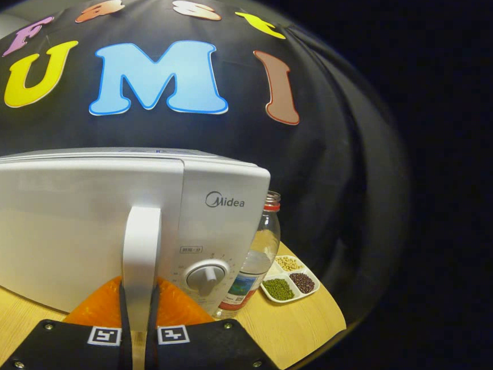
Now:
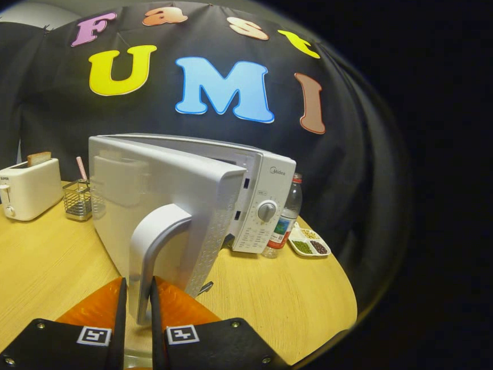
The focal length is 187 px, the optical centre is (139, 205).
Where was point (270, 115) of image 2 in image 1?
[222, 103]
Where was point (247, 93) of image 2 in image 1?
[187, 76]
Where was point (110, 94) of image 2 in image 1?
[21, 105]
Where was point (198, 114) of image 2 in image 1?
[118, 114]
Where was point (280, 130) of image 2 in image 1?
[239, 122]
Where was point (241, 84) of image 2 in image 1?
[179, 66]
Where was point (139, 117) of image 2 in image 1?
[49, 128]
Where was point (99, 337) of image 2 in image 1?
on the gripper
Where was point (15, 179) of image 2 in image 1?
out of view
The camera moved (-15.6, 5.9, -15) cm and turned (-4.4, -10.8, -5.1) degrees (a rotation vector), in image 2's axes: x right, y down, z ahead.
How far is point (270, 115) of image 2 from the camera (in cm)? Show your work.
Match in image 1: (222, 103)
Lens distortion: too large to triangulate
Depth ≈ 45.0 cm
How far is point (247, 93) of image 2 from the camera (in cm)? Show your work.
Match in image 1: (187, 76)
Lens distortion: too large to triangulate
Depth ≈ 44.7 cm
